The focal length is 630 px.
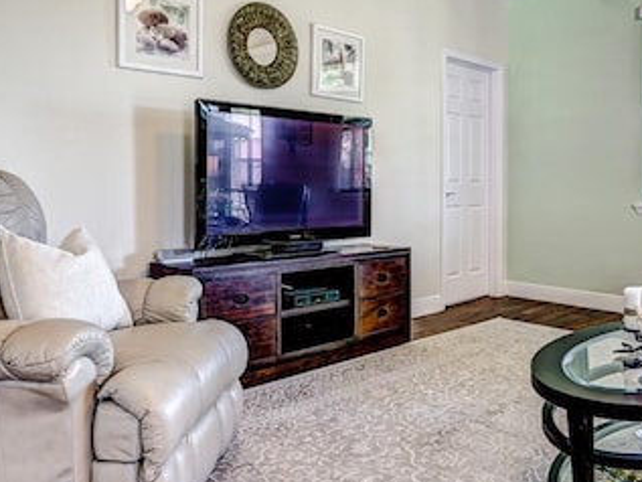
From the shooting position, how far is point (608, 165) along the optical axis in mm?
4926

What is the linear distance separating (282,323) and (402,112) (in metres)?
2.00

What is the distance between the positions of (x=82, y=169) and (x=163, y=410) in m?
1.82

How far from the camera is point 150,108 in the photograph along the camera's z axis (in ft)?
10.9

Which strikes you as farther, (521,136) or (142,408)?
(521,136)

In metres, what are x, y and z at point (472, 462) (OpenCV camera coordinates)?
(0.54, 0.79, 2.21)

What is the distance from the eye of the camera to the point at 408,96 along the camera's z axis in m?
4.64

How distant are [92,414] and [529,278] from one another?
4.54 metres

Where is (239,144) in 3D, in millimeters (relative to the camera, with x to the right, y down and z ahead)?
(-413, -494, 3301)

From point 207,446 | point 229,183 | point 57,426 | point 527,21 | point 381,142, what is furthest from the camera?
point 527,21

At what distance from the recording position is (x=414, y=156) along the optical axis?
15.4 feet

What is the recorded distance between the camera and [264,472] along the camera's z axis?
7.13ft

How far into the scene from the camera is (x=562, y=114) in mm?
5204

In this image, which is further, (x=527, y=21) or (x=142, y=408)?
(x=527, y=21)

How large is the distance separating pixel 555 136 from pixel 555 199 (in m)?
0.52

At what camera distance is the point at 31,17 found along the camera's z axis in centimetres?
291

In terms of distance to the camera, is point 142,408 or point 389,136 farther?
point 389,136

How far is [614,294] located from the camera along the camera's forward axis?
489 cm

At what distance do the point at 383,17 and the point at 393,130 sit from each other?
0.78m

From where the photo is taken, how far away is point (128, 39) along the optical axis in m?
3.21

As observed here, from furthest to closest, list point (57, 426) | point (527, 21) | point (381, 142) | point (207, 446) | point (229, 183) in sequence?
point (527, 21) → point (381, 142) → point (229, 183) → point (207, 446) → point (57, 426)

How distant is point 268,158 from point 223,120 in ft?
1.07

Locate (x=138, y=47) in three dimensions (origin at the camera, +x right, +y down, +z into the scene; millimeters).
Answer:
(-911, -971, 3256)
